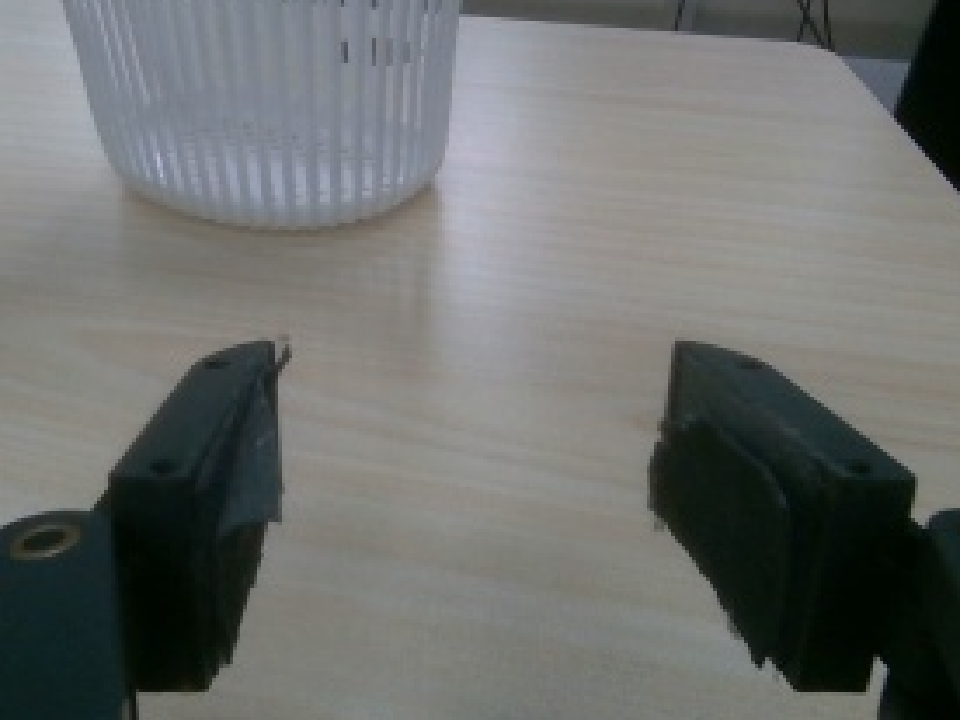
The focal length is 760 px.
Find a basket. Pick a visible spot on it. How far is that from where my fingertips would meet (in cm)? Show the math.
Where the fingertips would meet: at (461, 388), depth ≈ 11.2 cm
Basket: at (262, 36), depth ≈ 20.8 cm
Ahead = object depth − fingertip depth = 20.8 − 11.2 = 9.6 cm
Right of the fingertips ≈ -4.7 cm
Down from the fingertips ≈ -9.1 cm
Straight-line distance = √(ahead² + right² + down²) = √(9.6² + (-4.7)² + (-9.1)²) = 14.0 cm
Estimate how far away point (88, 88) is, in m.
0.247
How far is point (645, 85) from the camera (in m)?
0.379
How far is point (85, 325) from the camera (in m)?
0.211
